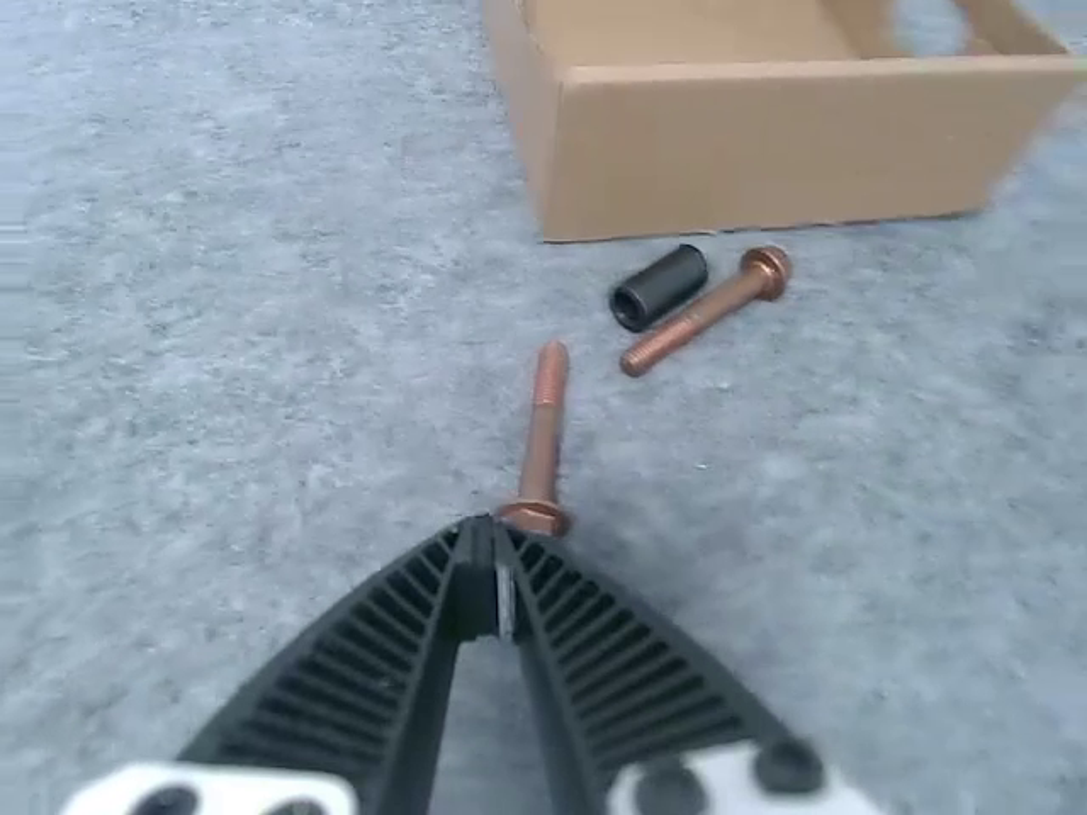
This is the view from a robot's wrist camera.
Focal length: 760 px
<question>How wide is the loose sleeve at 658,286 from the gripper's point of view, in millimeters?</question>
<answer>Approximately 18 millimeters</answer>
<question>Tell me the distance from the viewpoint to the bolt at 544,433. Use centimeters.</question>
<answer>Approximately 22.6 centimeters</answer>
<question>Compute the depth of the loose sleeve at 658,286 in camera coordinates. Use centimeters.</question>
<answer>Approximately 25.8 centimeters</answer>
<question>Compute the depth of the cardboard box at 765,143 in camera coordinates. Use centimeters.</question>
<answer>Approximately 26.5 centimeters</answer>
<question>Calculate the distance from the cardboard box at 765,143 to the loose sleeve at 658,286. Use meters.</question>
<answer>Approximately 0.063 meters</answer>
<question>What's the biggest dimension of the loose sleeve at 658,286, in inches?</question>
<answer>Approximately 1.5 inches</answer>
